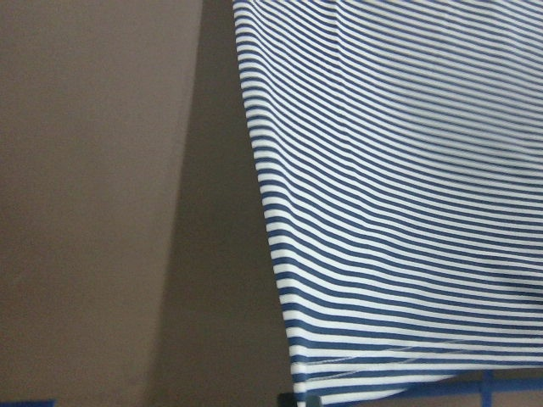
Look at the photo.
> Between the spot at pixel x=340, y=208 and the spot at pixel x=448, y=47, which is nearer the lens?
The spot at pixel x=340, y=208
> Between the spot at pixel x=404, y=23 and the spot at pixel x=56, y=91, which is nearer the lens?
The spot at pixel x=56, y=91
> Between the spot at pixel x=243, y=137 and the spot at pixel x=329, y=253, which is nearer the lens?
The spot at pixel x=329, y=253
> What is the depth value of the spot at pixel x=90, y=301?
0.243 metres
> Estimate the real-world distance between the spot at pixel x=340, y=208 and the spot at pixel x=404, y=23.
0.176 metres
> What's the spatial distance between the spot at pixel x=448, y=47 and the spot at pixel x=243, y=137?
0.191 metres
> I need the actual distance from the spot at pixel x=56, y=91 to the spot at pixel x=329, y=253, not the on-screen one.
0.202 metres
